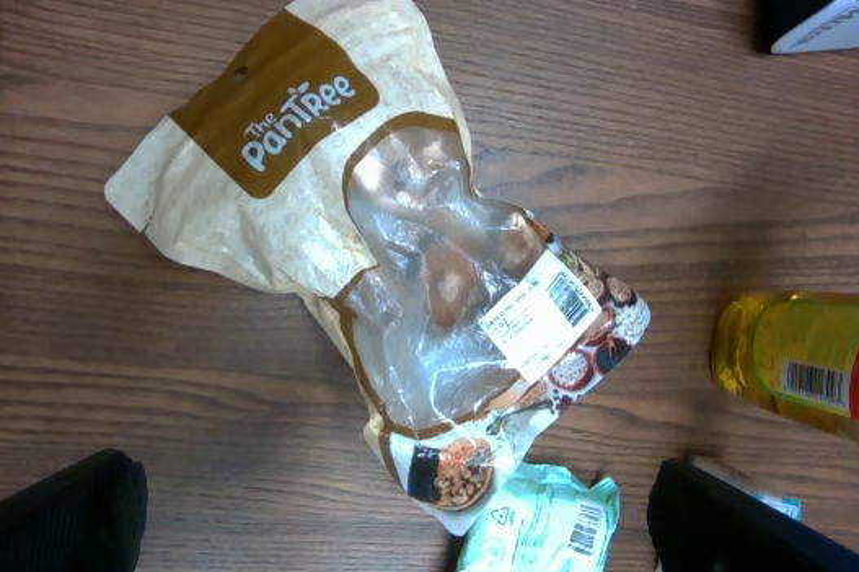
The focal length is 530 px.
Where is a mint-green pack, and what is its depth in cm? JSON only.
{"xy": [545, 527], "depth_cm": 25.9}
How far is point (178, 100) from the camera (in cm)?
23.6
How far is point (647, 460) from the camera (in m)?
0.292
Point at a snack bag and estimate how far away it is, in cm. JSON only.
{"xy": [290, 186], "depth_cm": 20.0}
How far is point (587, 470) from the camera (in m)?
0.286
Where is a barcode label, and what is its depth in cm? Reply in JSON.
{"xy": [812, 382], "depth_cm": 22.3}
